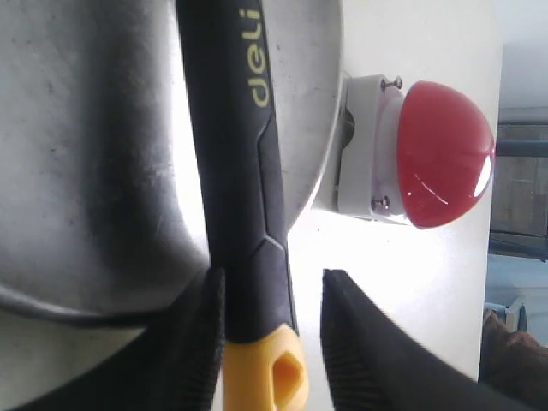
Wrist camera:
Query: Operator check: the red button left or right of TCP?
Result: right
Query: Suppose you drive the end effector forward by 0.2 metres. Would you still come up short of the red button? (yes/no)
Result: no
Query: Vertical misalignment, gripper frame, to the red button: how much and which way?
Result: up: 0.013 metres
